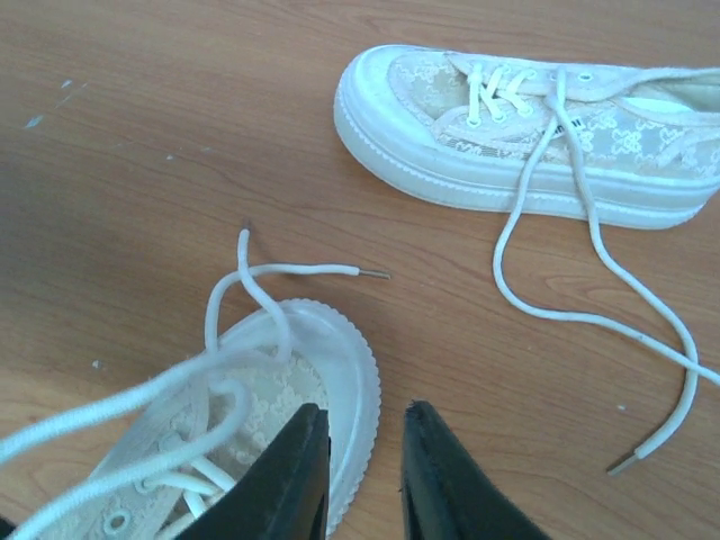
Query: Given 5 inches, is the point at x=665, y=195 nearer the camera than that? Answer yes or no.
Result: no
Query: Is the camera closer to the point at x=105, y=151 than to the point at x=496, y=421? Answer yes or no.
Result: no
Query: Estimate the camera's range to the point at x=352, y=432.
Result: 7.4 inches
